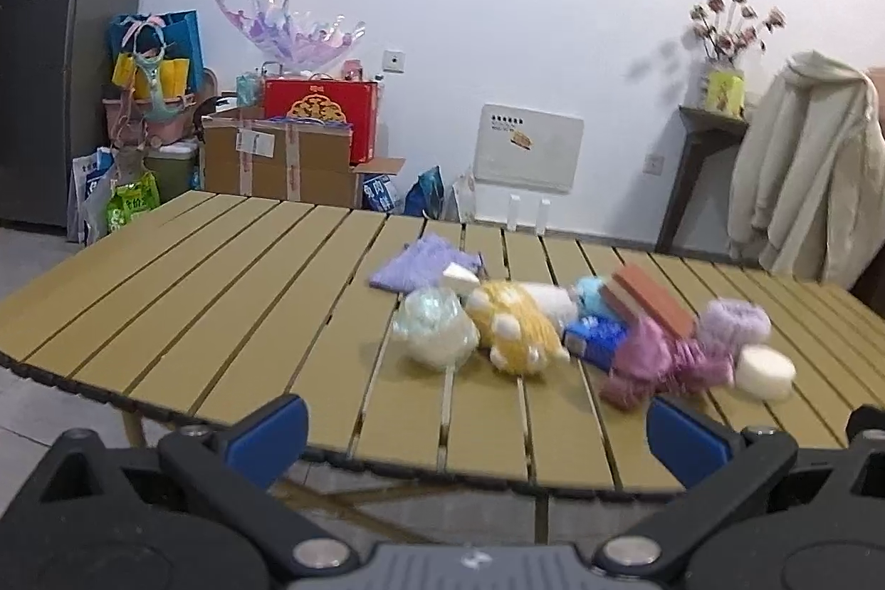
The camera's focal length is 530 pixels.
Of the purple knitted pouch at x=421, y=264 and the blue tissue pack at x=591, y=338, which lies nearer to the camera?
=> the blue tissue pack
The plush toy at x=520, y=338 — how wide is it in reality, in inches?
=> 2 inches
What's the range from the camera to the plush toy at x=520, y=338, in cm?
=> 43 centimetres
